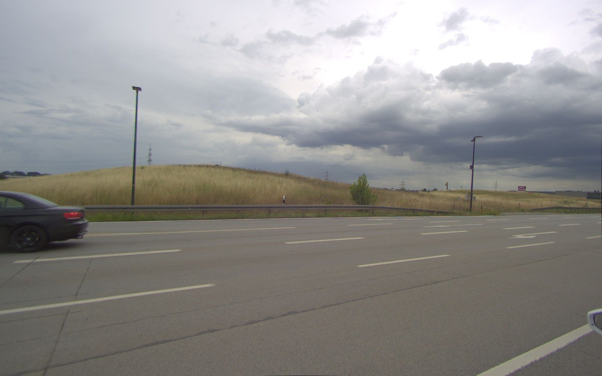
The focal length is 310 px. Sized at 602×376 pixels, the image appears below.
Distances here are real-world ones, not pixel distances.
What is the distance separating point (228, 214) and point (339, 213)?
759 cm

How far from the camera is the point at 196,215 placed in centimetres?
1736

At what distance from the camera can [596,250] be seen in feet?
28.7

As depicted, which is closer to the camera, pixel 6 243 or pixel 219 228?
pixel 6 243

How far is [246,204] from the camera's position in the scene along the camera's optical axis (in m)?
18.8

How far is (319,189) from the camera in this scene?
28819 millimetres

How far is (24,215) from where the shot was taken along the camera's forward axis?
7007mm

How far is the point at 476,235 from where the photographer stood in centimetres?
1144

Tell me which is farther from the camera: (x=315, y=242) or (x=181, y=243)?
(x=315, y=242)

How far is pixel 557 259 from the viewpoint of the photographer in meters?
7.38

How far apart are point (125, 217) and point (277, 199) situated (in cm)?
1108

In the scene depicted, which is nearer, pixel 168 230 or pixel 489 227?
pixel 168 230

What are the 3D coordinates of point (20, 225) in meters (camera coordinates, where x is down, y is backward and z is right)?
(0.78, -7.02, -6.42)

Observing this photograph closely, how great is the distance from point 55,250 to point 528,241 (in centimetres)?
1358

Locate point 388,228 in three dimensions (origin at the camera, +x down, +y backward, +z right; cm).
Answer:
(155, -1301, 358)

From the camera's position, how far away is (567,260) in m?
7.28

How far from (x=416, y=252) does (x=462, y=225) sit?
27.4 feet

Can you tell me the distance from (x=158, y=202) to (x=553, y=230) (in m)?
21.8

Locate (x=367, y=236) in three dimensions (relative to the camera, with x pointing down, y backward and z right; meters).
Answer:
(1.50, -10.48, 2.19)

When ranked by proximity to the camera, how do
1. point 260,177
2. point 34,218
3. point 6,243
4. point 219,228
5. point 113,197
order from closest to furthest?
point 34,218 → point 6,243 → point 219,228 → point 113,197 → point 260,177

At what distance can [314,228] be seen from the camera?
1227cm

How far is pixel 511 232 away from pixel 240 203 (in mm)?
16510

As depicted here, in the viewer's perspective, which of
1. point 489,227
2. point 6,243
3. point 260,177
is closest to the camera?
point 6,243
